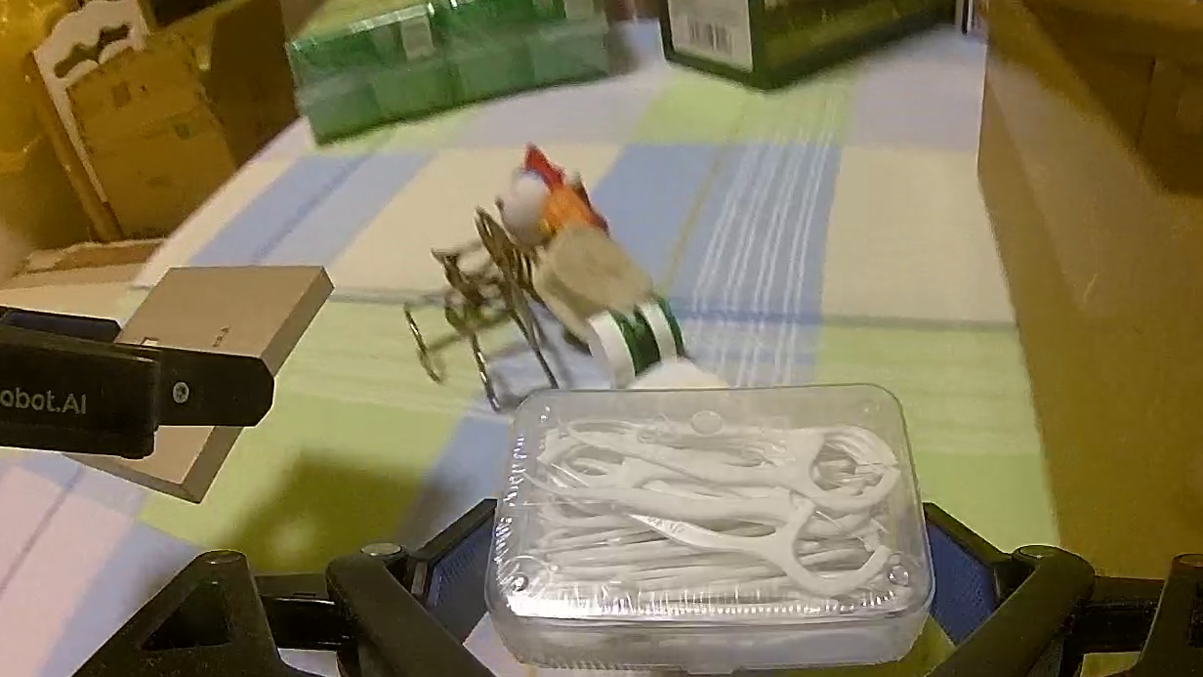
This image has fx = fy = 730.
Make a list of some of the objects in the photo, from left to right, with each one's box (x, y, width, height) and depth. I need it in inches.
metal wire figurine: [403, 209, 157, 203], 14.3 in
white square plastic case: [486, 385, 447, 288], 4.7 in

